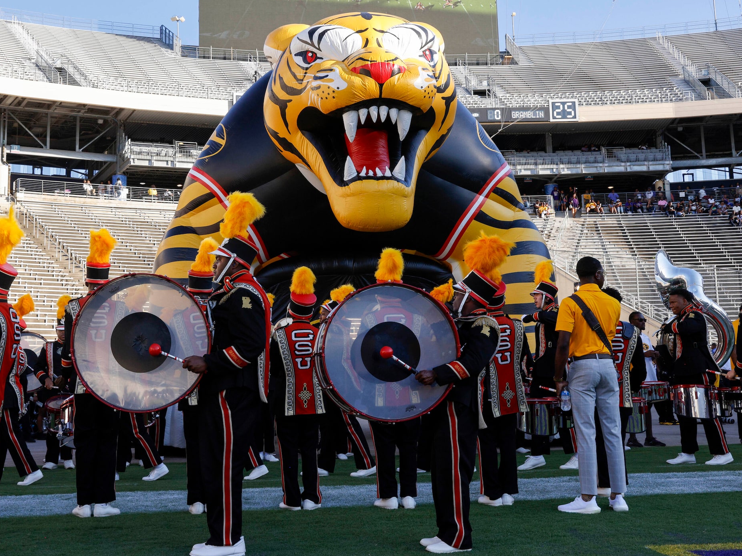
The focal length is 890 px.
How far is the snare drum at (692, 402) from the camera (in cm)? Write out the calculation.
Edges: (672, 400), (719, 400)
Physical span ≈ 37.0 cm
Apparent span = 719 − 672 = 47 px
Distance from the camera = focal length × physical span ÷ apparent span = 890 × 37.0 ÷ 47 = 700.6 cm
